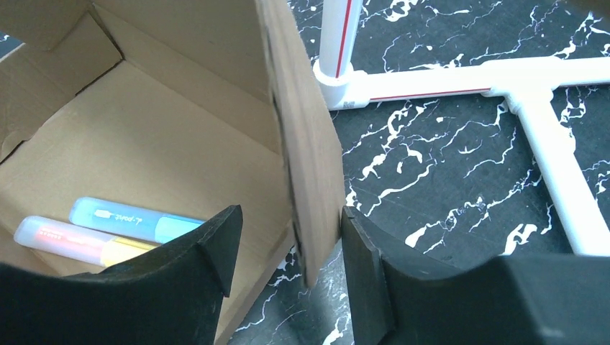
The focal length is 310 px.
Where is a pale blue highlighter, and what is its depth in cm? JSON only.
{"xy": [111, 217], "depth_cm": 24.1}
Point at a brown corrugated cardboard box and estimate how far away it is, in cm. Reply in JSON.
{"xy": [164, 113], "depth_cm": 29.6}
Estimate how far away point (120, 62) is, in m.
0.318
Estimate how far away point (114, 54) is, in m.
0.305
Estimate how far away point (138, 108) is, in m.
0.297
